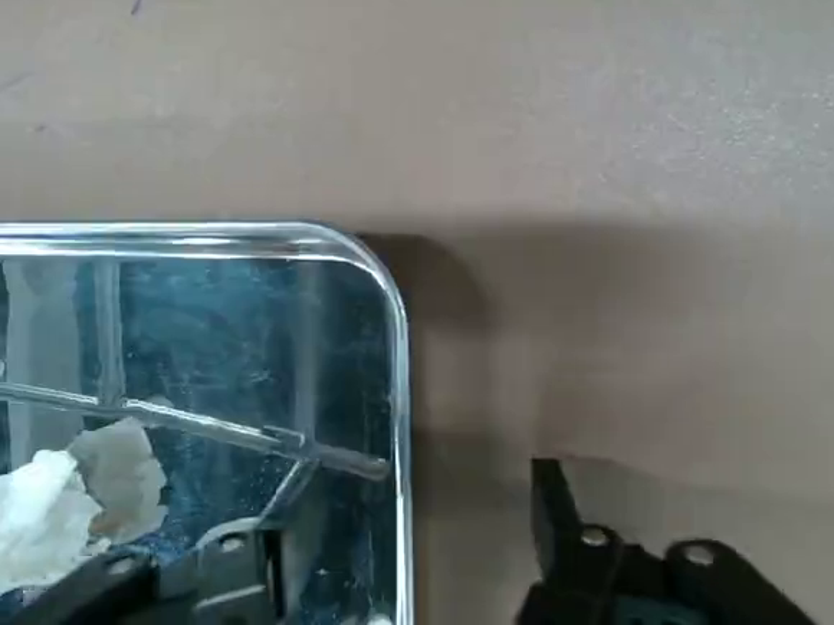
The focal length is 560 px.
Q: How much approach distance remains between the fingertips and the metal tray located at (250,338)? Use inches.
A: Roughly 0.5 inches
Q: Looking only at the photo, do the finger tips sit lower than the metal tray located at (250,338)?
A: Yes
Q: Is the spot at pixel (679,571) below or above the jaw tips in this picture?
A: Below
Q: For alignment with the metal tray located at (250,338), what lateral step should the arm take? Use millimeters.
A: Left 54 millimeters
